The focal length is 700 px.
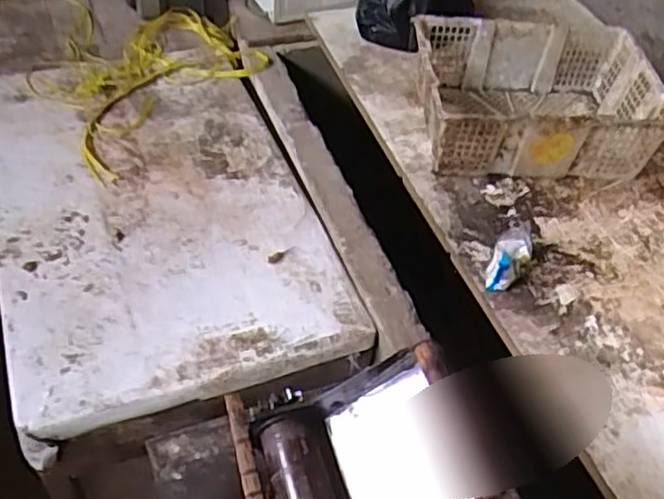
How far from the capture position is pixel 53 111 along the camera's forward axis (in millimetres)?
1408

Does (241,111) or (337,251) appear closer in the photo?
(337,251)

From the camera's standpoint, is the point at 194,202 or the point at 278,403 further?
the point at 194,202

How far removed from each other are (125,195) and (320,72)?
64.9cm

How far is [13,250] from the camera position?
1.148 metres

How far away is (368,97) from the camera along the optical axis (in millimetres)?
1536

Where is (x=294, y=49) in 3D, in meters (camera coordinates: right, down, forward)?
(-0.090, -0.485, 1.699)

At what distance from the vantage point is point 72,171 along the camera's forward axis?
4.189ft

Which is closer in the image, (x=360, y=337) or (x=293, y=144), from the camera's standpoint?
(x=360, y=337)

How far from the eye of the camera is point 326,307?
1132 mm

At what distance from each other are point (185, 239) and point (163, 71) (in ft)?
1.525

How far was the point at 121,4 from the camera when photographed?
1661 millimetres

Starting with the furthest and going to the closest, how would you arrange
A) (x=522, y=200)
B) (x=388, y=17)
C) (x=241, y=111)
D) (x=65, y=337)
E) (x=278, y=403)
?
(x=388, y=17), (x=241, y=111), (x=522, y=200), (x=65, y=337), (x=278, y=403)

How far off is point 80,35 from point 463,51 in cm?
84.5

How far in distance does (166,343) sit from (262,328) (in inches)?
5.75

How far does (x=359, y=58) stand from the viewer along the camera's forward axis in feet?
5.166

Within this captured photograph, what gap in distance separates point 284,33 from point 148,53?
12.75 inches

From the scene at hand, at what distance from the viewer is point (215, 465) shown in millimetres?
930

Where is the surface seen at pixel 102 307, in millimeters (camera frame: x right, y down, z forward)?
(-351, 88, 1090)

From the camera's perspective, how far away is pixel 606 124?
1283 millimetres

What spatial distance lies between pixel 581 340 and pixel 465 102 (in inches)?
26.65

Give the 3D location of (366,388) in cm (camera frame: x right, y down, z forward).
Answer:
(3.7, 14.6, 73.2)

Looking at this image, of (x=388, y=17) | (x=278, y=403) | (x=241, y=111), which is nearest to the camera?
(x=278, y=403)
